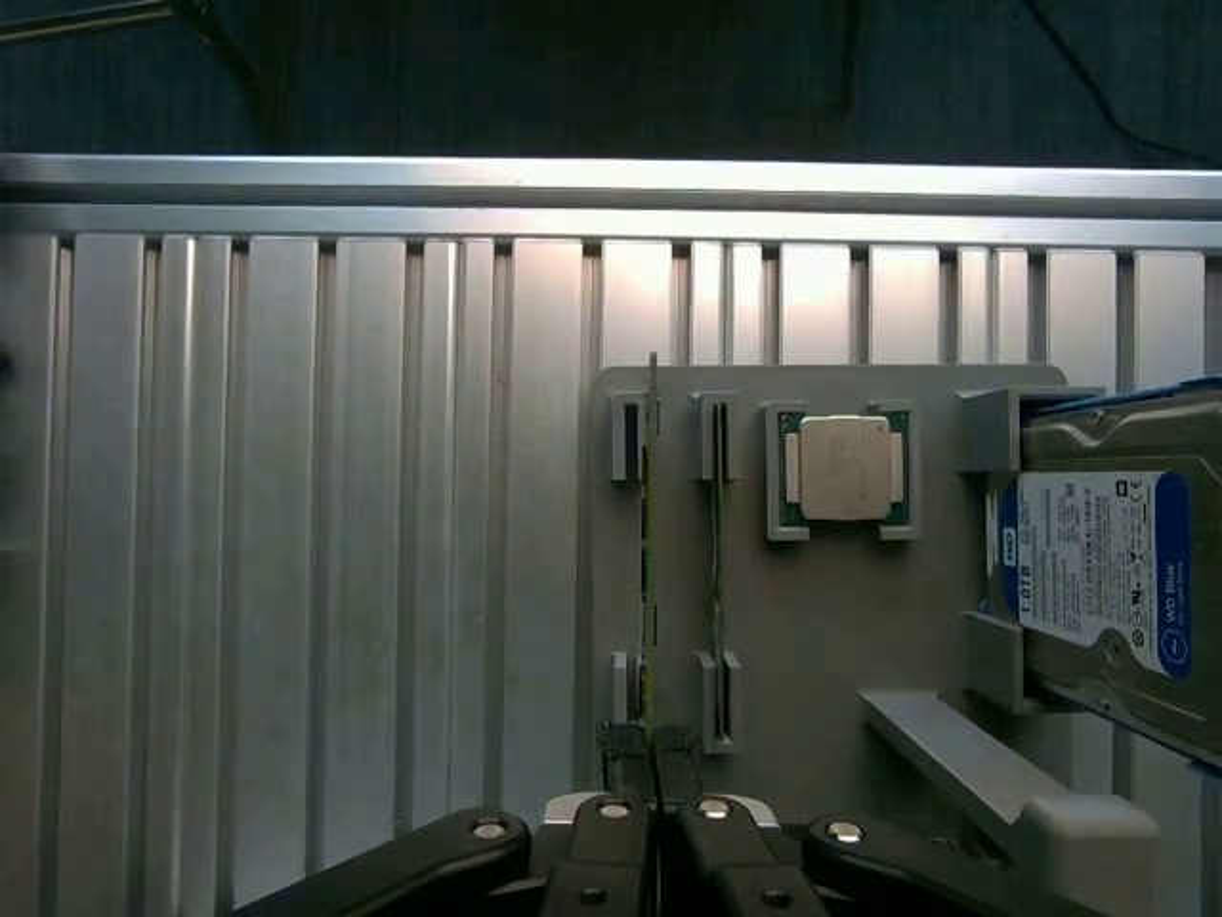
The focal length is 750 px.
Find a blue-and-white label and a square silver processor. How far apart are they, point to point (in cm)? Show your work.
Blue-and-white label: pixel (1093, 543), depth ≈ 24.9 cm
Square silver processor: pixel (846, 449), depth ≈ 31.2 cm
Difference in the image plane ≈ 7.1 cm
Depth difference = 31.2 − 24.9 = 6.3 cm
Distance = √(difference in the image plane² + depth difference²) = √(7.1² + 6.3²) = 9.5 cm
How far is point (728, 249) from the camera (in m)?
0.337
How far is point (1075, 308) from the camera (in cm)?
33.4
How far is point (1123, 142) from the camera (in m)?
1.209
